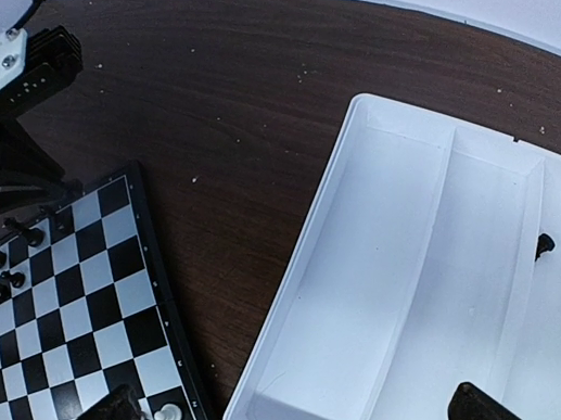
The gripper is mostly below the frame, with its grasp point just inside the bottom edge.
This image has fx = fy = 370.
Prompt: How much does the wrist need to advance for the fingertips to be even with the white tray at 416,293 (meters)? Roughly is fine. Return JSON.
Response: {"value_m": 0.15}

Prompt: Give me the side offset to the black pawn at 35,237, measured from the fingertips. Use meters. Roughly is fine. Return JSON. Positive means right.
Response: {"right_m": -0.25}

Prompt: Can you tell me the distance from the gripper's fingers to the board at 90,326 (meters)? Roughly is fine. Return JSON.
Response: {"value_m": 0.24}

Prompt: How far must I translate sideways so my jaws align with the white tray (meters)? Roughly is fine. Return JSON. Positive means right.
Response: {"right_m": 0.09}

Prompt: Is the gripper going to be short of the black pawn at 35,237 even after moving 0.08 m in the direction it points? Return JSON.
Response: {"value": true}

